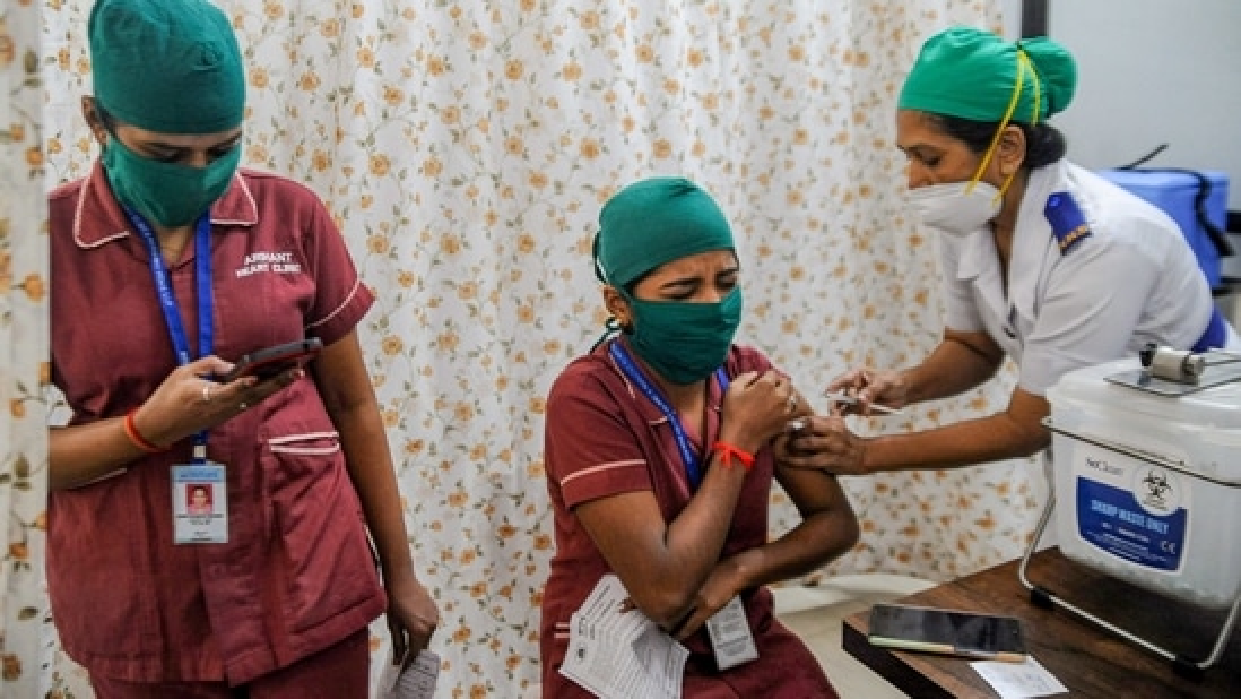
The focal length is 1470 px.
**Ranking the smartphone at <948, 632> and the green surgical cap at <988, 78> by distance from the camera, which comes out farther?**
green surgical cap

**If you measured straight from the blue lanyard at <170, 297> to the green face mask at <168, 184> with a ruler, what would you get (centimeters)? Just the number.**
12.3

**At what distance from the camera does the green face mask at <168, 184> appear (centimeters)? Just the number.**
159.1

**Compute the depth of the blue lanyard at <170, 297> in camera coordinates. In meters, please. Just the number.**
1.606

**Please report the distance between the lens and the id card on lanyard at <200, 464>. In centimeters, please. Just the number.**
161.7

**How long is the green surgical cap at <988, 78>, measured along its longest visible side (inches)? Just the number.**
9.2

